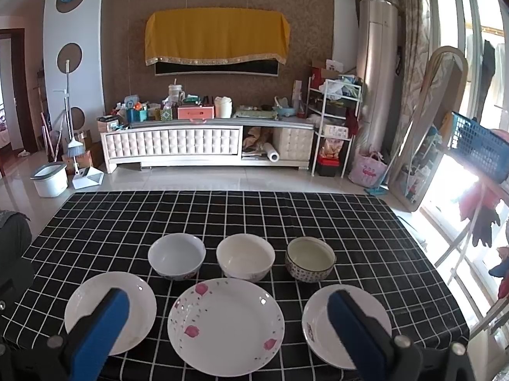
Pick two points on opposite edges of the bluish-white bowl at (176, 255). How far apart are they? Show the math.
Real size ≈ 10.7 cm
Edges: (153, 243), (200, 267)
Apparent size = √((200 - 153)² + (267 - 243)²) = 53 px
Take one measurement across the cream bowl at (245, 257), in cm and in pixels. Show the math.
Real size ≈ 11.2 cm
Edges: (216, 250), (273, 262)
Apparent size = √((273 - 216)² + (262 - 250)²) = 58 px
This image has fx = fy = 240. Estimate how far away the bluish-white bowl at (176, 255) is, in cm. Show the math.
Distance from the camera = focal length · real size / apparent size = 240 · 10.7 / 53 = 48.5 cm
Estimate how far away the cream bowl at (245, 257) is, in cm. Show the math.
Distance from the camera = focal length · real size / apparent size = 240 · 11.2 / 58 = 46.3 cm
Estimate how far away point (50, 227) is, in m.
0.568
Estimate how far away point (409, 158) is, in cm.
164.0
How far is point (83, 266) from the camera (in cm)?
46.5
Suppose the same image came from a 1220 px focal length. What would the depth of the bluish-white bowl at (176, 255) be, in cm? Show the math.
Distance from the camera = focal length · real size / apparent size = 1220 · 10.7 / 53 = 246.3 cm
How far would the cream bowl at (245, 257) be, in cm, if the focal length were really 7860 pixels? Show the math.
Distance from the camera = focal length · real size / apparent size = 7860 · 11.2 / 58 = 1517.8 cm
